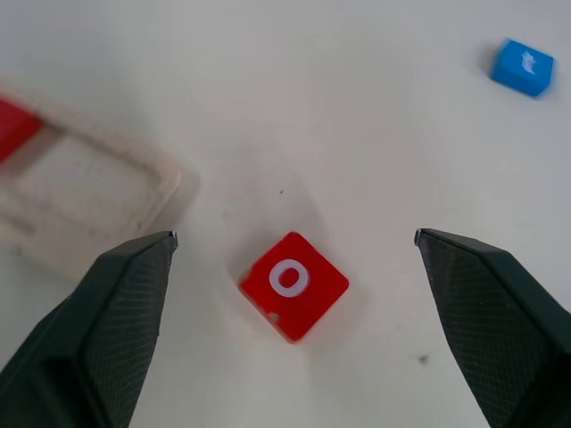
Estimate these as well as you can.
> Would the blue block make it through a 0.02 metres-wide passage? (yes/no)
No.
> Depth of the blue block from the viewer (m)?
0.196 metres.
